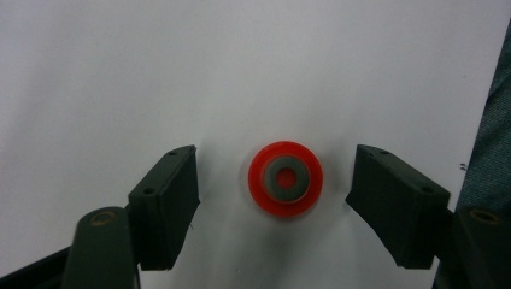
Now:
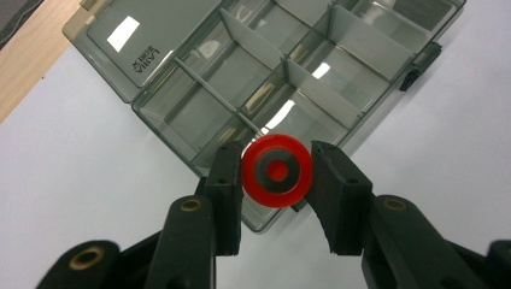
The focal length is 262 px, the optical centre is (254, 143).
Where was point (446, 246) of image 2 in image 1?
on the gripper
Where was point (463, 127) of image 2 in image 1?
[63, 54]
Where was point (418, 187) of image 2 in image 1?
[19, 177]
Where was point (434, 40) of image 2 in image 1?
out of view
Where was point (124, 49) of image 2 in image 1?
out of view
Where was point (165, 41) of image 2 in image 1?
out of view
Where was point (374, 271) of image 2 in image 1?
on the gripper
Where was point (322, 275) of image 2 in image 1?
out of view
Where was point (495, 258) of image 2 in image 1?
on the gripper
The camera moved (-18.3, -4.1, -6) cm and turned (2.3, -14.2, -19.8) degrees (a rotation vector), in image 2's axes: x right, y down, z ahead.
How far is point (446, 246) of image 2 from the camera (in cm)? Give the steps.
Match in image 1: it moves with the camera, so can't triangulate
Estimated depth ≈ 5.4 cm
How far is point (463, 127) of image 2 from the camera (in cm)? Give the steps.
Match in image 1: (63, 54)
Lens distortion: small
Without the rotation = (63, 54) rotated by (-2.3, 14.2, 19.8) degrees = (182, 34)
Shift in x = 182 − 463 = -281 px
Pixels from centre = 182 − 254 = -72 px
Depth = (focal length × move right − pixels from centre × move ahead) ÷ shift = (262 × (-18.3) − (-72) × (-6)) ÷ (-281) = (-4794.6 − 432) ÷ (-281) = -5226.6 ÷ (-281) = 18.6 cm
